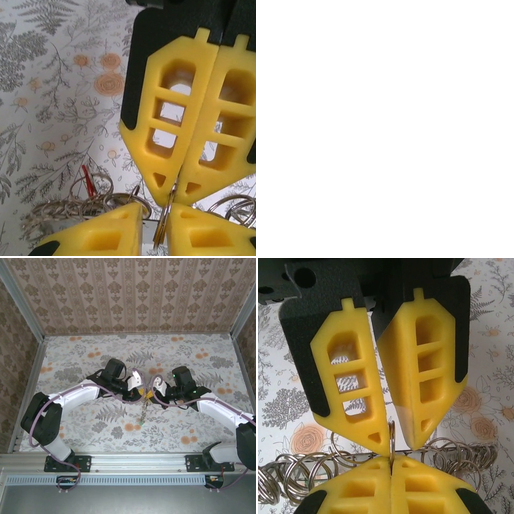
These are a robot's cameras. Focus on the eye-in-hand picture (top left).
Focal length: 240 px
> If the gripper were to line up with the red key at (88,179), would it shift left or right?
Left.
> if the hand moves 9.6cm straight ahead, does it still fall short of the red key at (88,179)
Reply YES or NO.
YES.
